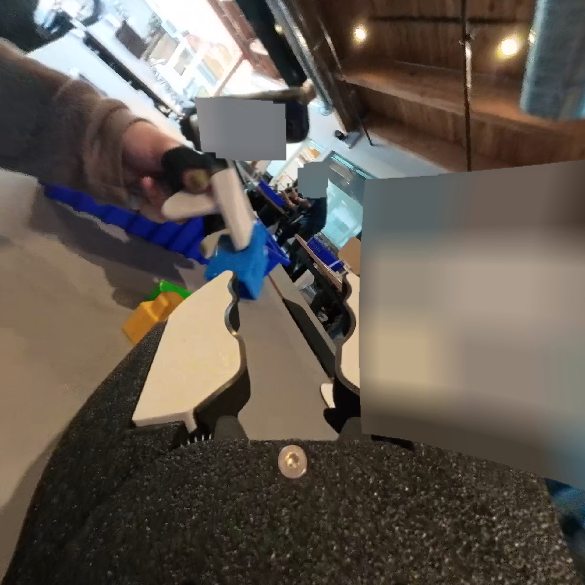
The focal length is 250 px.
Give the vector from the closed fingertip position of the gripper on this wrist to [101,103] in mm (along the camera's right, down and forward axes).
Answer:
(-155, -144, 57)

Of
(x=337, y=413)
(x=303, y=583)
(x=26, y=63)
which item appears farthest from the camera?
(x=337, y=413)

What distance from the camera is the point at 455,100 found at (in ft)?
9.606

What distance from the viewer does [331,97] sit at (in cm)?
474.9

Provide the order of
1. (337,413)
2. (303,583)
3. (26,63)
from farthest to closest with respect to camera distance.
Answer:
(337,413)
(26,63)
(303,583)

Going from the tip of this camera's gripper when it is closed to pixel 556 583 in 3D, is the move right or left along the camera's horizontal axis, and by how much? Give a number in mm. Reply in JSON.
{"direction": "right", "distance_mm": 41}

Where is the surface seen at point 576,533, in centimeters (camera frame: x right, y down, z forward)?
(244.1, 207.1, 211.1)

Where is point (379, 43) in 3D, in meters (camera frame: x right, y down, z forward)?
(1.294, -3.714, 3.664)

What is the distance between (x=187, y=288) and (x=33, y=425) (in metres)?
0.245

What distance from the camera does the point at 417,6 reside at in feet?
9.182

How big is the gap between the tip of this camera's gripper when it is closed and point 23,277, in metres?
0.239

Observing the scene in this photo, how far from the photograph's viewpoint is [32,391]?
0.162 metres

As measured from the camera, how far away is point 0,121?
19.0 cm

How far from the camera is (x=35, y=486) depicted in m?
0.134

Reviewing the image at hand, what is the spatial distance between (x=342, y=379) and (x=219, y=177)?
0.527ft

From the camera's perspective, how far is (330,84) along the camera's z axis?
4637mm

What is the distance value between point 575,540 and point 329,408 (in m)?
3.409

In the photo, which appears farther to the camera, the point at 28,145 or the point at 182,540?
the point at 28,145

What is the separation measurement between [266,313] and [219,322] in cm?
44.4

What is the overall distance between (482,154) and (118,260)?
5.048 meters

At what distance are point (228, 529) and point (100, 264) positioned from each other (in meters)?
0.330

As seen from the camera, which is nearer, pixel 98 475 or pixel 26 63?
pixel 98 475

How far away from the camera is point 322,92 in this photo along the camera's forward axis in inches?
178.11

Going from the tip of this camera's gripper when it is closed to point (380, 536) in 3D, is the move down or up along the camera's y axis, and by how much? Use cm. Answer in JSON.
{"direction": "down", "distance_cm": 4.9}

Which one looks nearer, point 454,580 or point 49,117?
point 454,580

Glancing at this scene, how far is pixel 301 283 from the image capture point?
9.936 feet

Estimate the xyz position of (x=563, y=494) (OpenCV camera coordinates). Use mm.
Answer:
(2487, 1847, 2250)
